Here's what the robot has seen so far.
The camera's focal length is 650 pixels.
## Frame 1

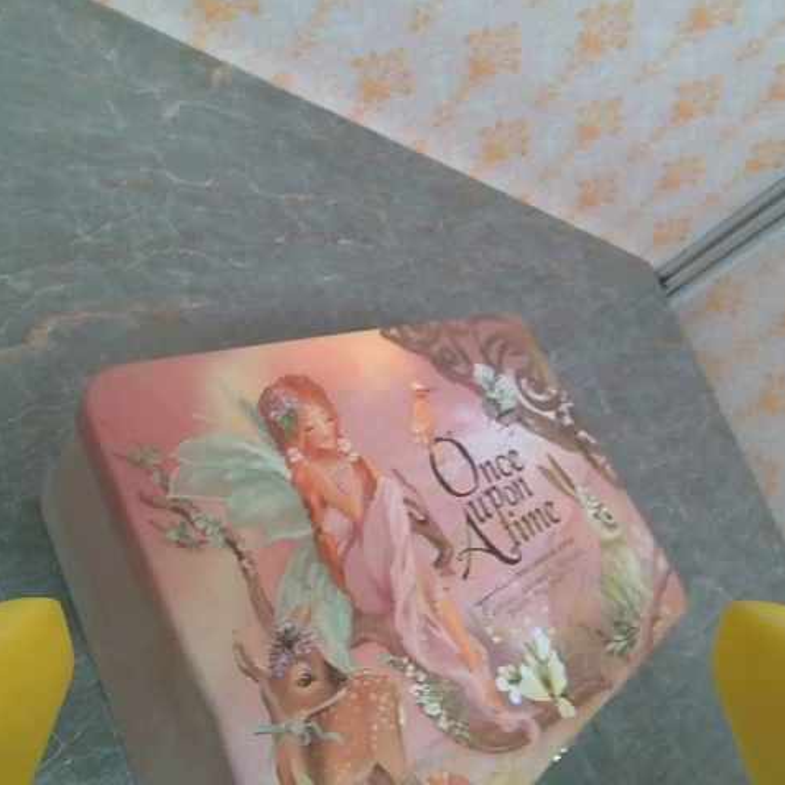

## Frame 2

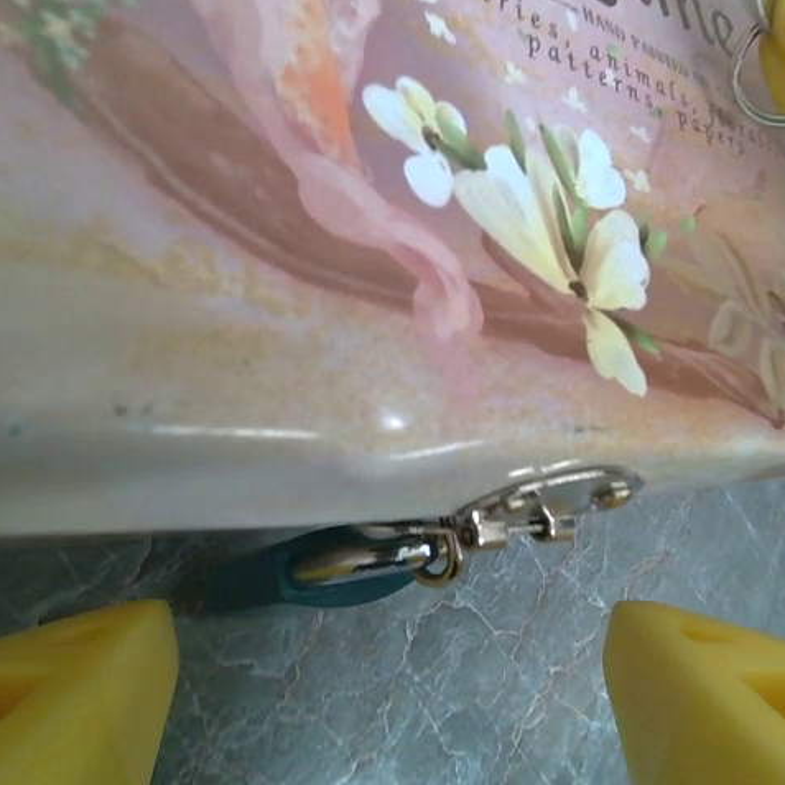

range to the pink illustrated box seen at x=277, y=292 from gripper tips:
64 mm
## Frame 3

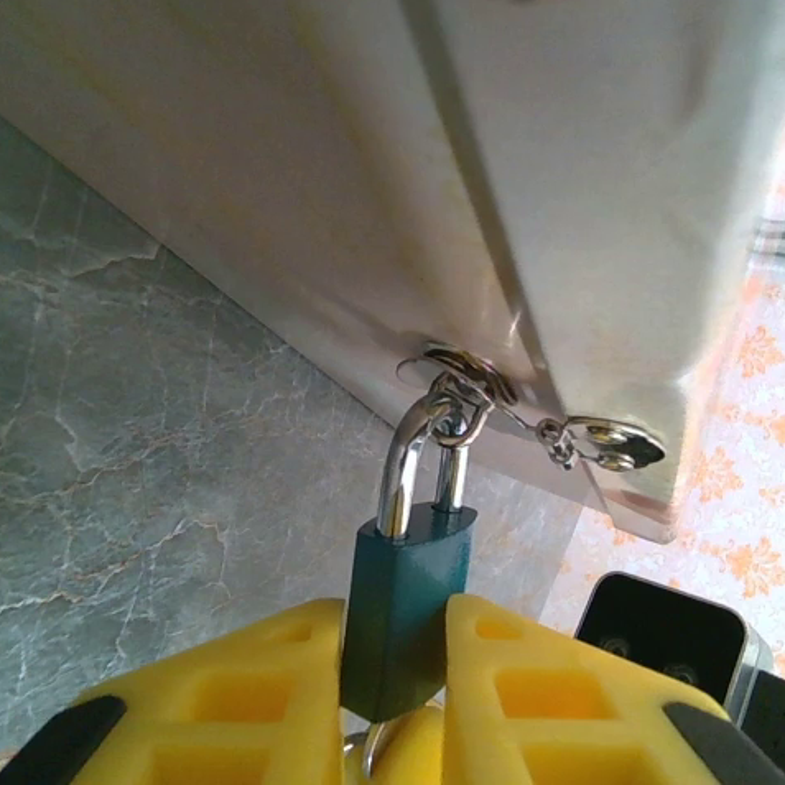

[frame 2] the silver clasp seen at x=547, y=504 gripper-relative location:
right: 17 mm, up: 31 mm, back: 12 mm
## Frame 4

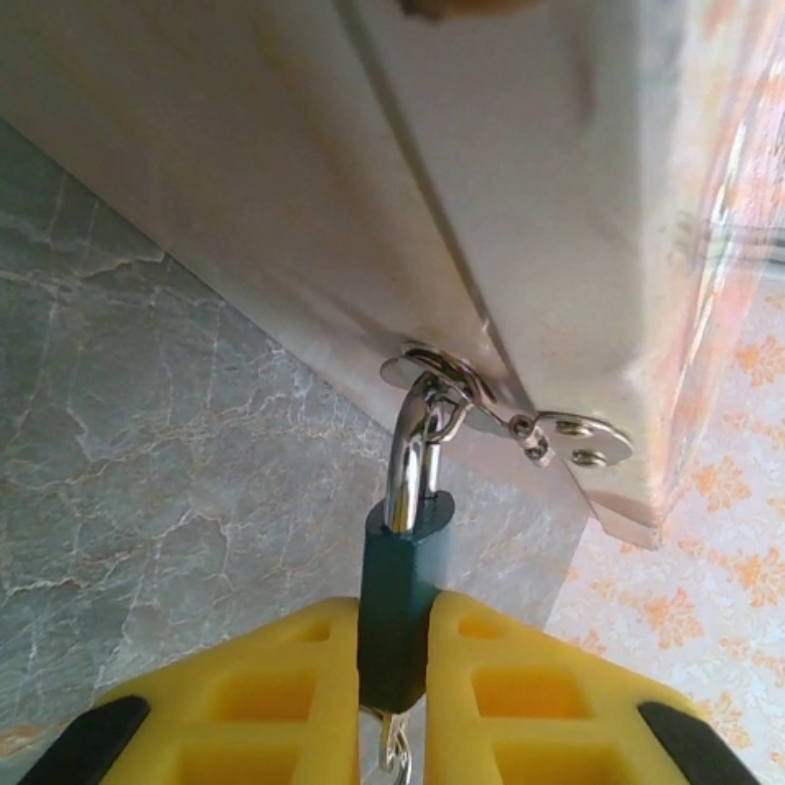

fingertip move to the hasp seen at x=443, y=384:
right: 7 mm, up: 35 mm, forward: 10 mm
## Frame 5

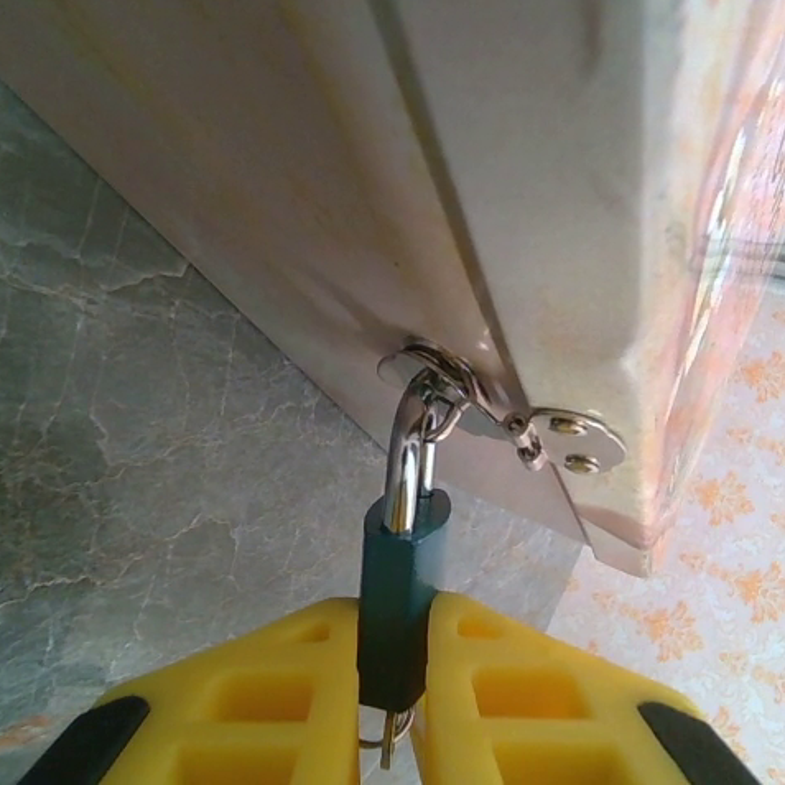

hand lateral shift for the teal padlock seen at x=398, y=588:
right: 1 mm
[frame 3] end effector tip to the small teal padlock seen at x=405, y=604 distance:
13 mm
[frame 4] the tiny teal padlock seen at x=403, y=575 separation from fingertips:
16 mm
